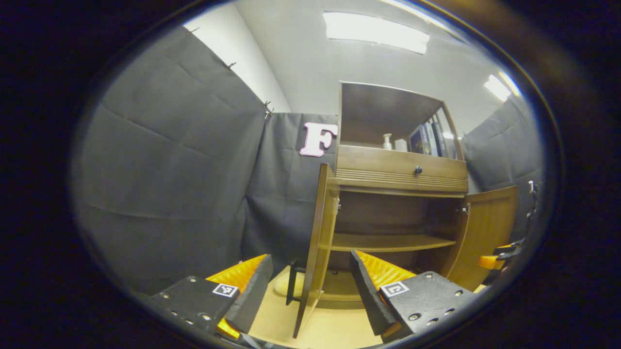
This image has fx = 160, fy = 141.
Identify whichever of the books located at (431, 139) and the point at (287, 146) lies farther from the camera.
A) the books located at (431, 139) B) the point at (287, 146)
B) the point at (287, 146)
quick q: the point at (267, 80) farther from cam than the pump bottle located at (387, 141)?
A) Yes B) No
A) Yes
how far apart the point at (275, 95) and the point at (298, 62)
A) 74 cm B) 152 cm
A) 74 cm
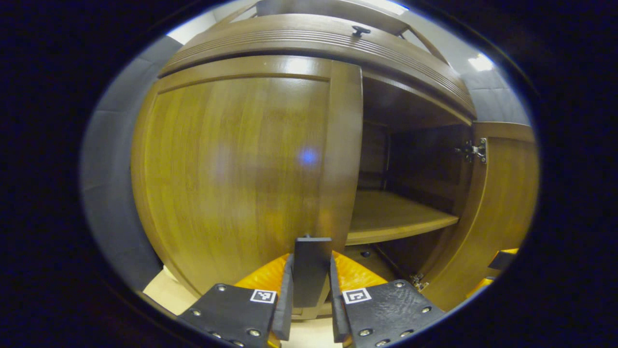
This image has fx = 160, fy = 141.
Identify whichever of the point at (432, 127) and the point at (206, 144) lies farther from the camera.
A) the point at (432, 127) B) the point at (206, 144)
A) the point at (432, 127)
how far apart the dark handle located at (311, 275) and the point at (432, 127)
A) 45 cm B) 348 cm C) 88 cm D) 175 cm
A) 45 cm
